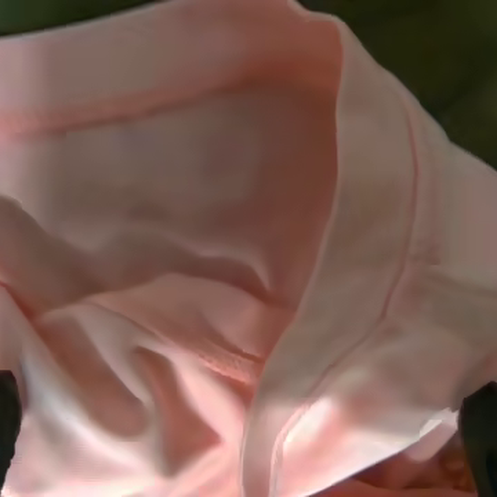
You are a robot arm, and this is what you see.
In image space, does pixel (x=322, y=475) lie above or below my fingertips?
below

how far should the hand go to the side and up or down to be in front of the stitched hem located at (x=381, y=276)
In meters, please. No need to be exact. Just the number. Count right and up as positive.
(0.03, 0.03)

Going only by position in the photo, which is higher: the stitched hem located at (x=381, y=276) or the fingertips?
the stitched hem located at (x=381, y=276)

